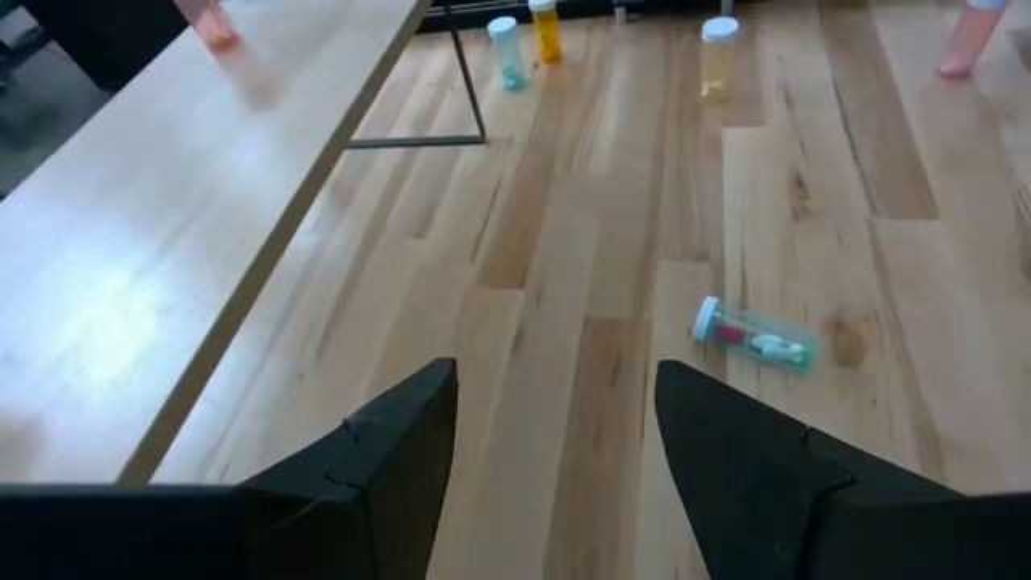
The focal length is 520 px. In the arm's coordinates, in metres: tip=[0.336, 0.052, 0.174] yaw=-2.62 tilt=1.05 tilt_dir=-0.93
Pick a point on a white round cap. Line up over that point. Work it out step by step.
White round cap: pixel (720, 26)
Going straight down, the gripper lands at: (621, 572)
Gap right in the image ≈ 0.126 m
Gap up in the image ≈ 0.364 m
Image right, in the arm's axes = (cos(yaw), sin(yaw)) = (cos(-2.62), sin(-2.62)) = (-0.867, -0.498)
Image up, in the arm's axes = (-sin(yaw), cos(yaw)) = (0.498, -0.867)
Move = gap right × image right + gap up × image up = 0.126 × (-0.867, -0.498) + 0.364 × (0.498, -0.867) = (0.072, -0.378) m
Target = tip + move = (0.336, 0.052) + (0.072, -0.378) = (0.408, -0.326) m
Length of the move = √(0.072² + (-0.378)²) = 0.385 m
Lined up before the move (within 0.02 m)? 0.385 ≥ 0.02, so no
